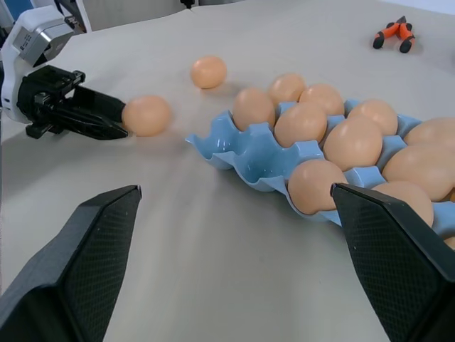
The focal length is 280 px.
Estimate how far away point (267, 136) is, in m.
0.235
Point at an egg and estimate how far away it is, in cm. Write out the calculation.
Pixel: (311, 179)
Edge pixels: (303, 213), (326, 160)
Size in the image = √((326 - 303)² + (213 - 160)²) = 58 px
Actual size ≈ 3.9 cm
Depth = focal length · actual size / size in the image = 280 · 3.9 / 58 = 18.8 cm
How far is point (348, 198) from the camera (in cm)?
9.4
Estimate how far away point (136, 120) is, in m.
0.284
